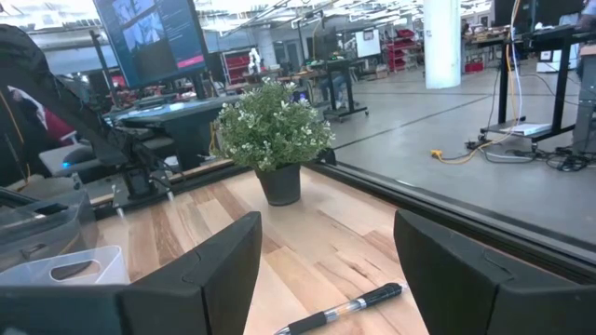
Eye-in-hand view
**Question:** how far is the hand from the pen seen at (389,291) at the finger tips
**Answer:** I estimate 244 millimetres.

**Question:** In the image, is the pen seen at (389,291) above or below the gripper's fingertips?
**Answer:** The pen seen at (389,291) appears below the gripper's fingertips in the image.

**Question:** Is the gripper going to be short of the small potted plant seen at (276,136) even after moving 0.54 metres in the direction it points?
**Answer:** Nope

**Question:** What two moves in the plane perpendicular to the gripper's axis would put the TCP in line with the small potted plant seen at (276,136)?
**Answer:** Go 46 millimetres left and 62 millimetres down.

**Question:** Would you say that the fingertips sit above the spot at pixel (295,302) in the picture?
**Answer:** Yep.

